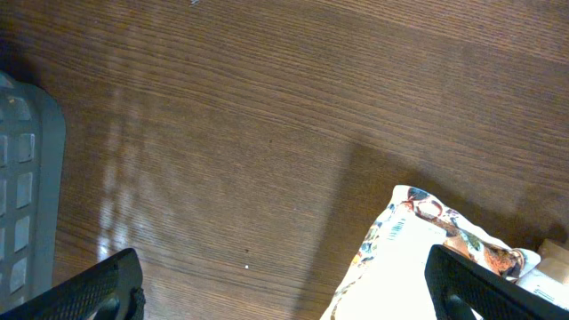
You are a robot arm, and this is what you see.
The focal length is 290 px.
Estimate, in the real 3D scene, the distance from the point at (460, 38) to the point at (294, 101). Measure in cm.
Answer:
14.7
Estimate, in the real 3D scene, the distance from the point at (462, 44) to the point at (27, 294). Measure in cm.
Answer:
44.8
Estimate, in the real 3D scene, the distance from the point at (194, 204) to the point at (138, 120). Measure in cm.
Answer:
9.2
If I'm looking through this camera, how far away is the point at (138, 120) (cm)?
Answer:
26.2
